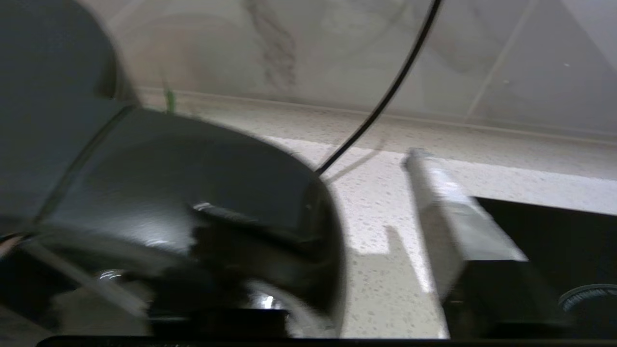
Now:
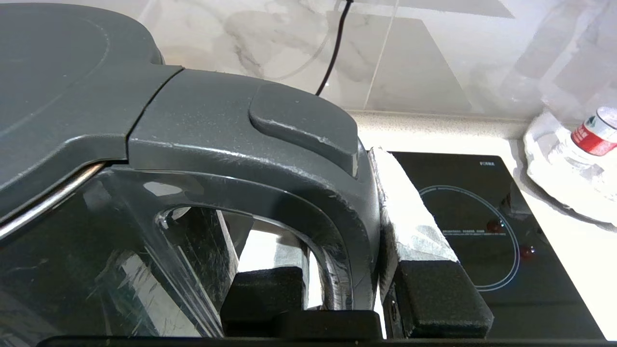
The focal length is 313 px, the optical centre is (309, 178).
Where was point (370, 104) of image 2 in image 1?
[480, 115]
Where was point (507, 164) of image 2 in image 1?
out of view
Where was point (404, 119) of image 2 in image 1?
[536, 144]
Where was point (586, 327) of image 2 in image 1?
out of view
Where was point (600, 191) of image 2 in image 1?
out of view
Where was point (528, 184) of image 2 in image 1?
out of view
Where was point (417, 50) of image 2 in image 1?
[612, 10]
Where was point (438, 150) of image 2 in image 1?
[596, 206]
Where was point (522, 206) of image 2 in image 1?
out of view
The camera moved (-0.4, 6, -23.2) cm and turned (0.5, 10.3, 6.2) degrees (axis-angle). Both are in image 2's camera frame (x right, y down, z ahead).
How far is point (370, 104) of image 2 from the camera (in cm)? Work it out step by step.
Match in image 1: (480, 115)
Lens distortion: small
Corrected for the turn = (480, 115) rotated by (-0.5, -10.3, -6.2) degrees = (406, 109)
Shift in x = 406 - 370 = 36 px
Pixels from centre = 406 - 309 = 97 px
Depth = (focal length * move right - pixels from centre * move ahead) / shift = (313 * (-0.4) - 97 * (-23.2)) / 36 = (-125.2 - (-2250.4)) / 36 = 2125.2 / 36 = 59.0 cm
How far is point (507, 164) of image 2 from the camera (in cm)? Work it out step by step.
Match in image 1: out of view, so can't triangulate
Depth ≈ 62.9 cm
